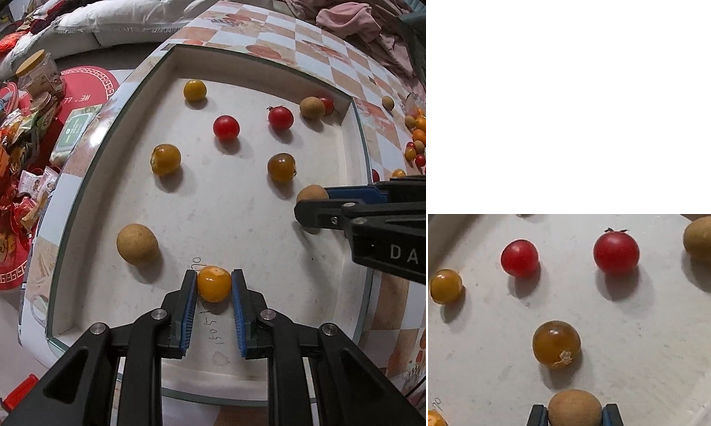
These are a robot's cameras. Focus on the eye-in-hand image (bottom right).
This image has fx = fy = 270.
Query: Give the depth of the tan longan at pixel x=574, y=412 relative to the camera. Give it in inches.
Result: 4 in
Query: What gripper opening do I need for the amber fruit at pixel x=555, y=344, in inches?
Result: 1 in
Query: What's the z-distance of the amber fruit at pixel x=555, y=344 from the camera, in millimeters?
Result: 120 mm
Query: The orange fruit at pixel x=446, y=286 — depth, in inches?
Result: 6 in
